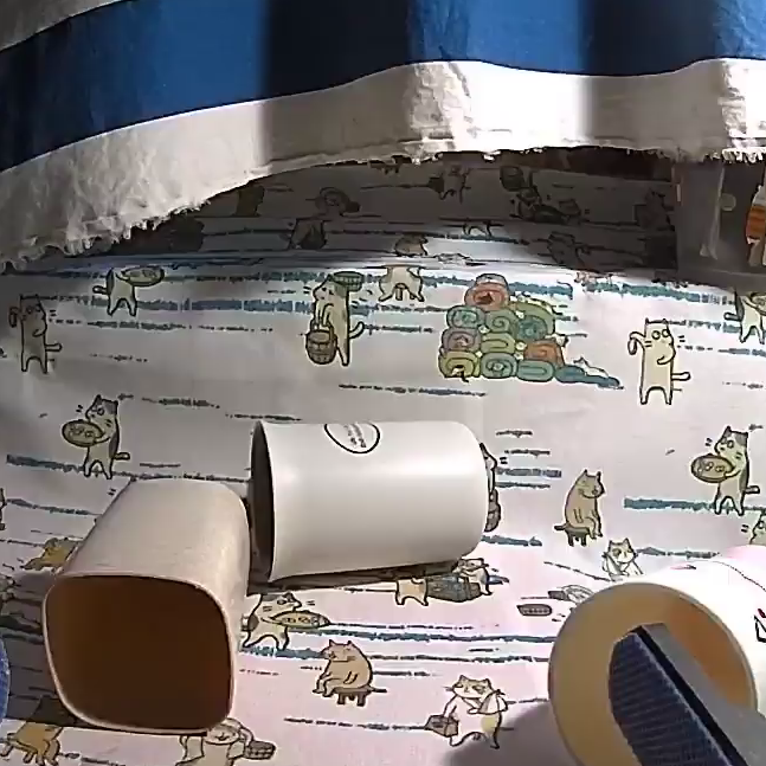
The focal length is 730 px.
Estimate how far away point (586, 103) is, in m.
0.39
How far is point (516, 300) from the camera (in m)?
0.41
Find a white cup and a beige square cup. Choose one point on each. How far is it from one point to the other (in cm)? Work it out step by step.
White cup: at (346, 493), depth: about 34.1 cm
Beige square cup: at (142, 610), depth: about 24.1 cm
Gap across the image: about 8.1 cm
Depth gap = 34.1 - 24.1 = 10.0 cm
Total distance = sqrt(gap across the image^2 + depth gap^2) = sqrt(8.1^2 + 10.0^2) = 12.9 cm
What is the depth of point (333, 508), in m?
0.34
